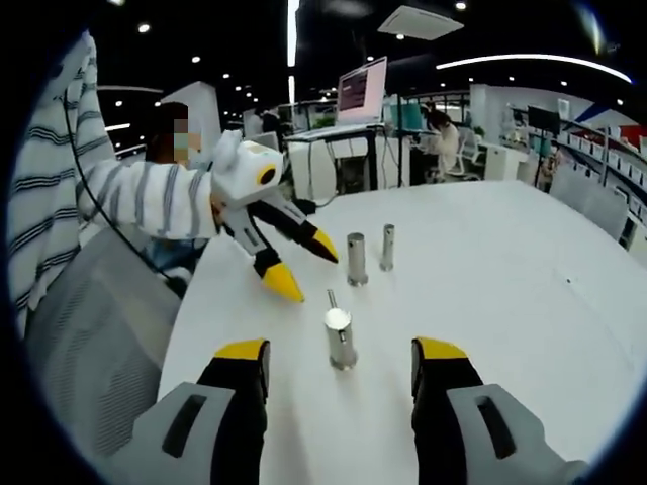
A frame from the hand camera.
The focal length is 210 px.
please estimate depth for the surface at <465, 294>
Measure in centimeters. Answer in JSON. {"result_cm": 22.3}
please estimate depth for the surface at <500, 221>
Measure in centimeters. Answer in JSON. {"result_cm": 36.6}
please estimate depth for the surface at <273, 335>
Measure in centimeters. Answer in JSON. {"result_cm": 20.6}
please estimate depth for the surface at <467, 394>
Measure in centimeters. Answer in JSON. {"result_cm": 5.1}
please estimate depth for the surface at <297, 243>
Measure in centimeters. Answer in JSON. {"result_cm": 28.1}
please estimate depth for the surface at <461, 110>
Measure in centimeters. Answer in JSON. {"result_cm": 397.7}
